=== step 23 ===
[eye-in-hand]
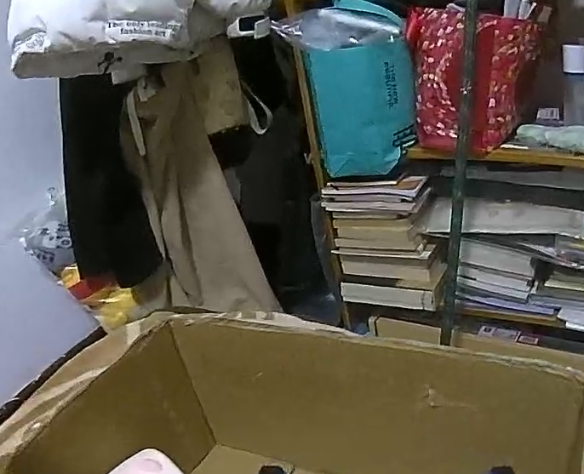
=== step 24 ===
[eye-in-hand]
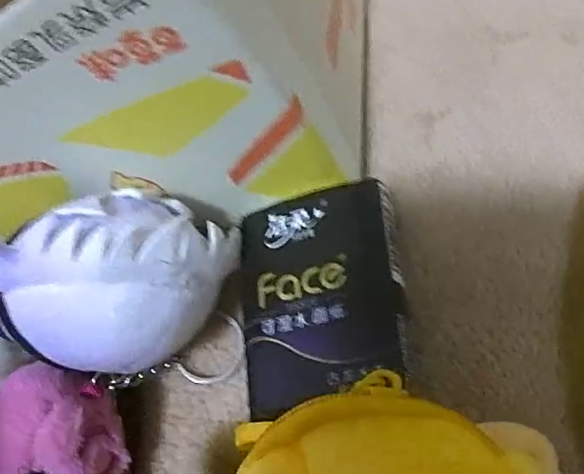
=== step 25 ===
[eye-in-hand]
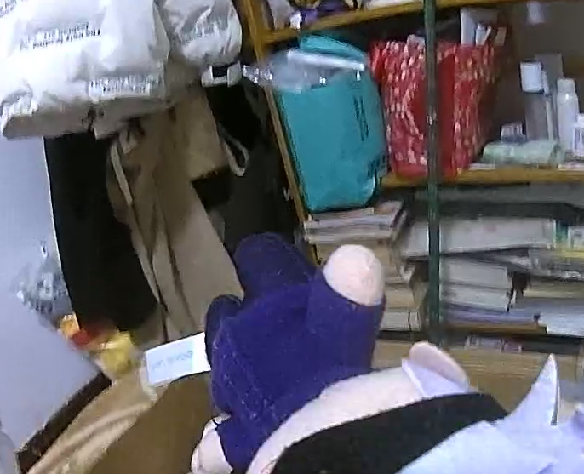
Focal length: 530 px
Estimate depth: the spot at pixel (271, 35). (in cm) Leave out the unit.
96.8

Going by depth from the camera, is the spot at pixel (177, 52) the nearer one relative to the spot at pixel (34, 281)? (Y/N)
Y

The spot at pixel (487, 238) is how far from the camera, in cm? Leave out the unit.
96.1

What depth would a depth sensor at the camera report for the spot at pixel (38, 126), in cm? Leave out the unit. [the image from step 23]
113.1

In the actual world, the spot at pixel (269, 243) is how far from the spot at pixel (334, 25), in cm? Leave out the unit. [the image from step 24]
7.5

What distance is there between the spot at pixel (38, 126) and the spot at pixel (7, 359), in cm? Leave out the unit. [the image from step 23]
55.1

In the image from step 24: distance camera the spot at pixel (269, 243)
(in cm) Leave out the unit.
15.2

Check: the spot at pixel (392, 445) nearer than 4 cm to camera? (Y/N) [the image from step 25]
N

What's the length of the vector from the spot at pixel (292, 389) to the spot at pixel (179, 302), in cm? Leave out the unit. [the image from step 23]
92.2

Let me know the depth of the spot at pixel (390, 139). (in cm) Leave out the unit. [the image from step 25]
95.8

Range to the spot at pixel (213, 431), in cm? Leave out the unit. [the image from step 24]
16.0

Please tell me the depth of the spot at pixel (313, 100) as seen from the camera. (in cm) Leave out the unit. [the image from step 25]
91.0

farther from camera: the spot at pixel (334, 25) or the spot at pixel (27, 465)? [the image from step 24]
spot at pixel (334, 25)

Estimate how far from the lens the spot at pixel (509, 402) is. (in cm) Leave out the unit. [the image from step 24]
12.8

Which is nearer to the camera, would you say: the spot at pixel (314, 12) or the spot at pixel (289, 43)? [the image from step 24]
spot at pixel (289, 43)

